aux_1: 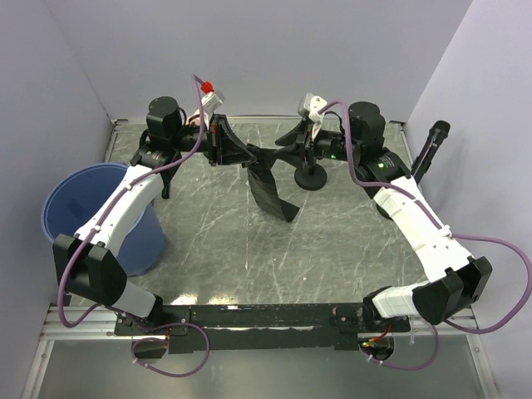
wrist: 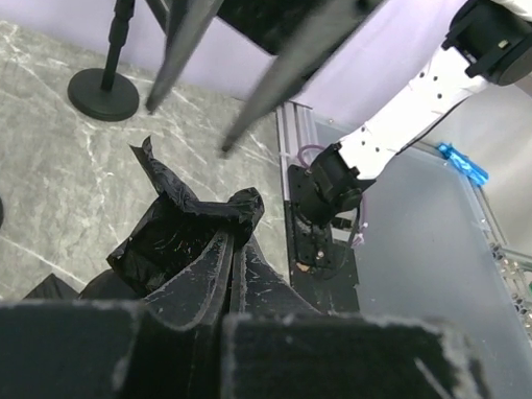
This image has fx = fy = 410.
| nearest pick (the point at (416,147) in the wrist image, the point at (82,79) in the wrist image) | point at (82,79) in the wrist image |
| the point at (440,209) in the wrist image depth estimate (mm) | 893 |
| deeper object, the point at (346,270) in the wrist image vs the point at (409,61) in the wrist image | point at (409,61) in the wrist image |
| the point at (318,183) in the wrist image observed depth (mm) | 616 |
